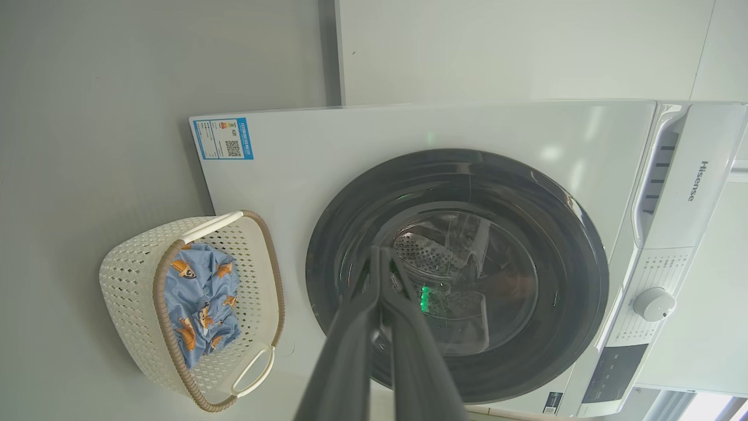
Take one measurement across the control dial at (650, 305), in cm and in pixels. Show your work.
True span ≈ 5.3 cm
Endpoints: (641, 316), (665, 291)
Span in pixels = √((665 − 641)² + (316 − 291)²) = 35 px
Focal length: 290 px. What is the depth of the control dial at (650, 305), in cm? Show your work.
Distance = focal length × true span / span in pixels = 290 × 5.3 / 35 = 43.9 cm
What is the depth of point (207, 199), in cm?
55.9
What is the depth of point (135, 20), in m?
0.404
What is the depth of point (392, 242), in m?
0.519
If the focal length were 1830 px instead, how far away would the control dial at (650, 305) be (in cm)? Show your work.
Distance = focal length × true span / span in pixels = 1830 × 5.3 / 35 = 277.1 cm
